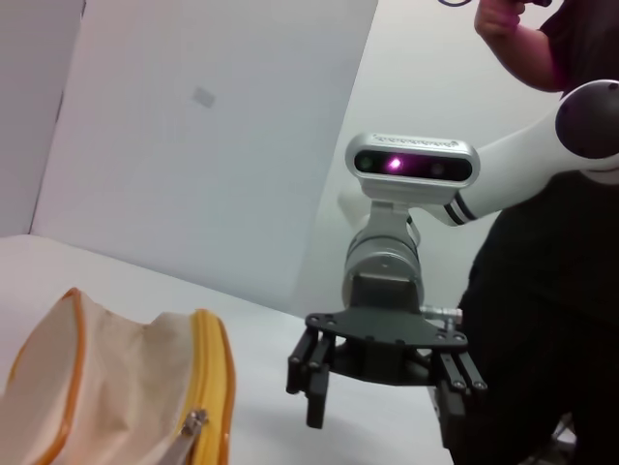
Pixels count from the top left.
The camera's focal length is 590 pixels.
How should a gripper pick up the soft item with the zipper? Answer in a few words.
Pinch the fabric gently
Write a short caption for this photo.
Robot gripper beside a zippered pouch
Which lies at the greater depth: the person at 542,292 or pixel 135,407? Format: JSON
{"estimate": "person at 542,292"}
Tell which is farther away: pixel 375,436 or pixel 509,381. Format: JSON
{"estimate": "pixel 509,381"}
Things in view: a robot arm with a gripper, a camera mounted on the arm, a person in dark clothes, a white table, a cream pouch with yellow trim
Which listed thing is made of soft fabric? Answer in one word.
Pouch
